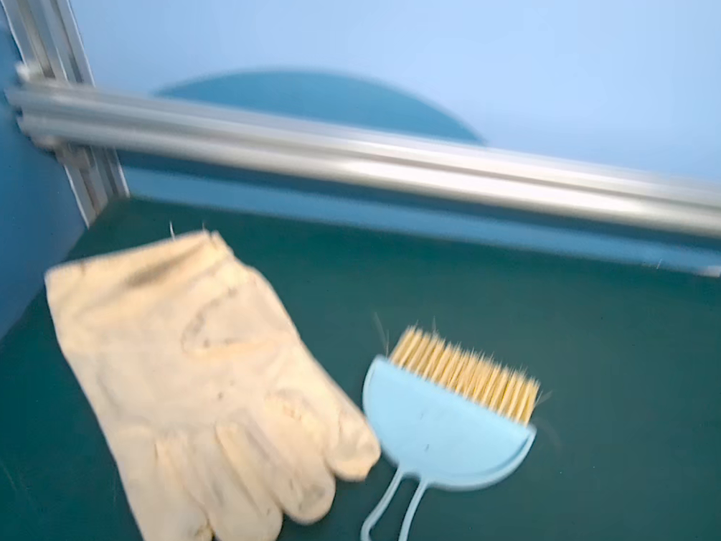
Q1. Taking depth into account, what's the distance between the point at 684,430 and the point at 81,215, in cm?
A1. That's roughly 51.3 centimetres.

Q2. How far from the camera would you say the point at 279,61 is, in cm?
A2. It's roughly 40.7 centimetres from the lens.

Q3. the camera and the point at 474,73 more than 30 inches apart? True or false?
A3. false

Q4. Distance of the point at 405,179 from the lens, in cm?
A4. The depth is 38.0 centimetres.

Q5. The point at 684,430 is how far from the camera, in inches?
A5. 11.6 inches from the camera.

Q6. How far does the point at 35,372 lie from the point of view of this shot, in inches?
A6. That's 12.7 inches.

